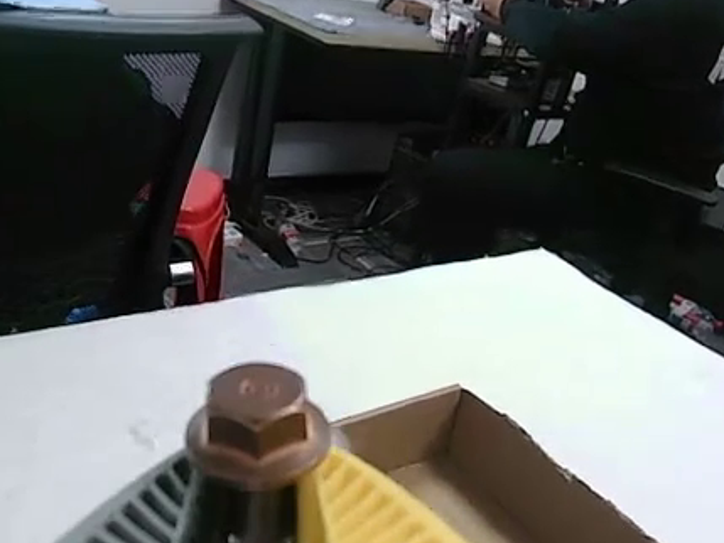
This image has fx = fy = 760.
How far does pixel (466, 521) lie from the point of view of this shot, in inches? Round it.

Approximately 16 in

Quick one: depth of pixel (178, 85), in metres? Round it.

Approximately 0.62 m

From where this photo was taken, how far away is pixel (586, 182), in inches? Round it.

Approximately 66 in

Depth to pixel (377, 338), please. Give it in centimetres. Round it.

Approximately 55 cm

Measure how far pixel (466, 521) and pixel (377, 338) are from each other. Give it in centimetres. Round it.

Approximately 18 cm

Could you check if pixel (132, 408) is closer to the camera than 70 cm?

Yes

